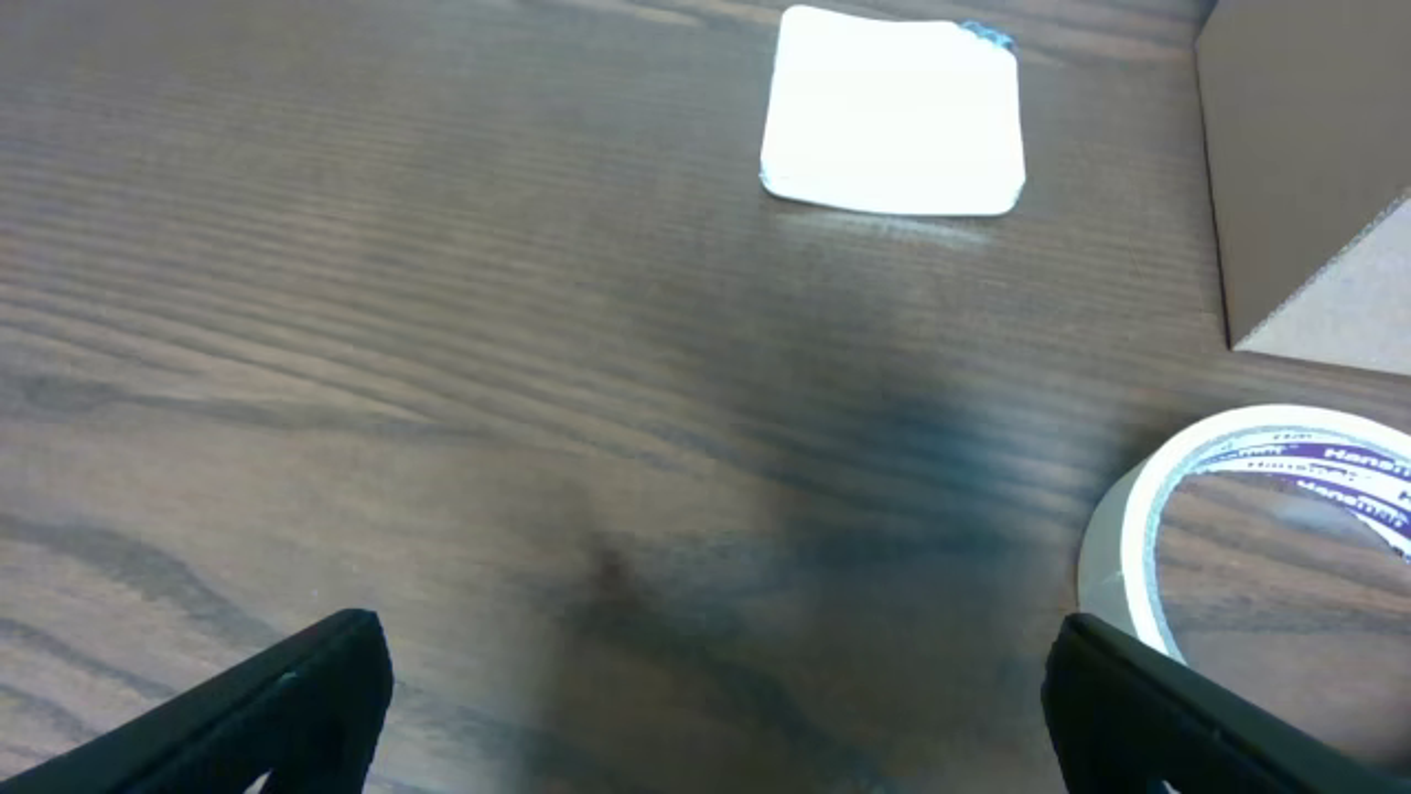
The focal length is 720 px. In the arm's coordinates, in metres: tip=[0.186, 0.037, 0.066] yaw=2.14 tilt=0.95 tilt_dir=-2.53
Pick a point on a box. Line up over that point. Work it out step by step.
Box: at (1301, 58)
Going straight down, the gripper lands at: (722, 705)
Gap right in the image: about 0.158 m
Gap up in the image: about 0.159 m
Image right, in the arm's axes = (cos(yaw), sin(yaw)) = (cos(2.14), sin(2.14)) = (-0.539, 0.842)
Image up, in the arm's axes = (-sin(yaw), cos(yaw)) = (-0.842, -0.539)
Move = gap right * image right + gap up * image up = 0.158 * (-0.539, 0.842) + 0.159 * (-0.842, -0.539) = (-0.219, 0.047) m
Goal = tip + move = (0.186, 0.037) + (-0.219, 0.047) = (-0.033, 0.084) m
Length of the move = sqrt((-0.219)^2 + 0.047^2) = 0.224 m
Lined up already (within 0.02 m)? 0.224 >= 0.02, so no
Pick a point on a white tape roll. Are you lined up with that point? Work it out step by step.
White tape roll: at (1319, 448)
Going straight down, the gripper lands at: (722, 705)
Gap right in the image: about 0.139 m
Gap up in the image: about 0.054 m
Image right, in the arm's axes = (cos(yaw), sin(yaw)) = (cos(2.14), sin(2.14)) = (-0.539, 0.842)
Image up, in the arm's axes = (-sin(yaw), cos(yaw)) = (-0.842, -0.539)
Move = gap right * image right + gap up * image up = 0.139 * (-0.539, 0.842) + 0.054 * (-0.842, -0.539) = (-0.120, 0.088) m
Goal = tip + move = (0.186, 0.037) + (-0.120, 0.088) = (0.066, 0.125) m
Length of the move = sqrt((-0.120)^2 + 0.088^2) = 0.149 m
Lined up (within 0.02 m)? 0.149 >= 0.02, so no
